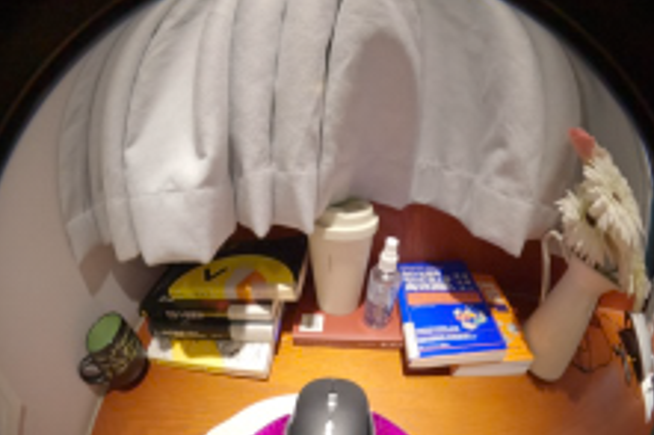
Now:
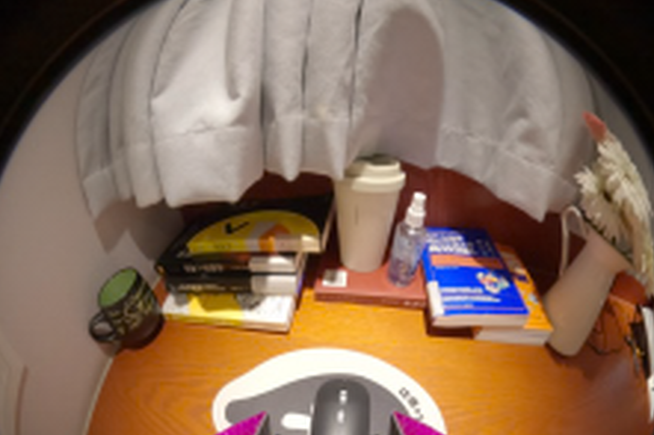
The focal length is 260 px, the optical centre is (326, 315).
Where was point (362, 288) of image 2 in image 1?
[338, 332]
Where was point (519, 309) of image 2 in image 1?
[497, 344]
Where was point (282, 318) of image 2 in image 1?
[261, 365]
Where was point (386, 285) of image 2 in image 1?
[362, 328]
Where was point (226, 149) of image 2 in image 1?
[195, 210]
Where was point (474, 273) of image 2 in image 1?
[451, 310]
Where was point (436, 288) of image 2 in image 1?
[412, 330]
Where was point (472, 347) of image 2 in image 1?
[449, 385]
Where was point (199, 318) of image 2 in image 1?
[182, 363]
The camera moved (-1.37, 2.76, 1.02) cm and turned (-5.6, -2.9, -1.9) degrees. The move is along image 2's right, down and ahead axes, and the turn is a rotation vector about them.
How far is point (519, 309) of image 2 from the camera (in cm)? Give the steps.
Match in image 1: (497, 344)
Lens distortion: too large to triangulate
Depth by eye ≈ 28.1 cm
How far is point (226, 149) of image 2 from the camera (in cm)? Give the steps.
Match in image 1: (195, 210)
Lens distortion: too large to triangulate
Depth by eye ≈ 16.4 cm
